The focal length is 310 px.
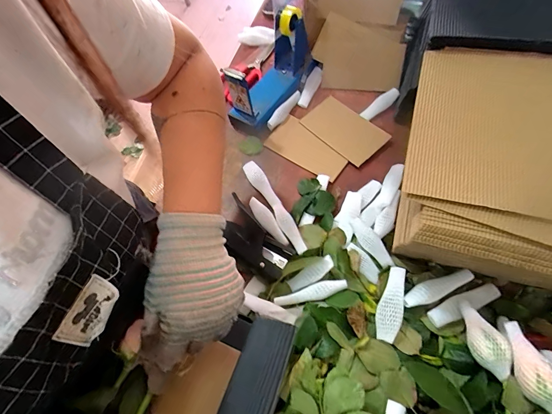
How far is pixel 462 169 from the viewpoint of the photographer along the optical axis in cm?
58.5

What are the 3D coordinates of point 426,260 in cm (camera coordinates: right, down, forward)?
(19.2, 6.8, 39.7)

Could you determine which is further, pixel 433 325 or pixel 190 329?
pixel 433 325

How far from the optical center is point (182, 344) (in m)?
0.25

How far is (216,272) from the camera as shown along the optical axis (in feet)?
0.88

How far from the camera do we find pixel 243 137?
0.55 m

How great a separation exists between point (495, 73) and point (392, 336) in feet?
1.16

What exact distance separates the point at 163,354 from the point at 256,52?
23.58 inches

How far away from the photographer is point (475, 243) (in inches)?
11.61

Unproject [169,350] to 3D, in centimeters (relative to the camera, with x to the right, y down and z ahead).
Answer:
(-8.5, 11.5, 24.8)

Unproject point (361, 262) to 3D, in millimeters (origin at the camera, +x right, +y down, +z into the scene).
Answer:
(107, 70, 390)

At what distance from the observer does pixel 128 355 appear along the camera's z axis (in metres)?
0.28

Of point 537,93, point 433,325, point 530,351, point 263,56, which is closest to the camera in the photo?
point 530,351

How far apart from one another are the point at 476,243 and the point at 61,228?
0.34m

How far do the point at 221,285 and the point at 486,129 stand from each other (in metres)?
0.49

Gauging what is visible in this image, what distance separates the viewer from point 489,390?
0.991 ft

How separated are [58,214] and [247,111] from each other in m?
0.37

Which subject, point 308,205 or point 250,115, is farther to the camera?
point 250,115

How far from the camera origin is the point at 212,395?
0.952 feet

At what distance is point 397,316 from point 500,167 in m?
0.36

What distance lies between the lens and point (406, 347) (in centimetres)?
36.0

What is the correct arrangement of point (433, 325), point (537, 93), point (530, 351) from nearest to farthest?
point (530, 351) → point (433, 325) → point (537, 93)

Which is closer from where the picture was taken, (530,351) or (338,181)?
(530,351)
